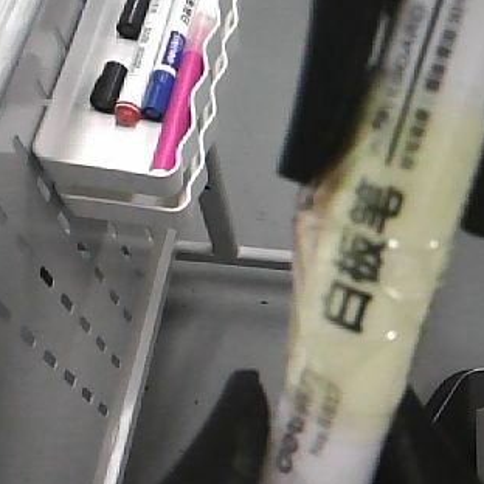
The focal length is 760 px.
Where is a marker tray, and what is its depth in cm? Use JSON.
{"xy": [95, 159], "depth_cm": 46.0}
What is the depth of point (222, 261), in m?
1.15
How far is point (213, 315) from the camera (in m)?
1.16
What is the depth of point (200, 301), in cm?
117.0
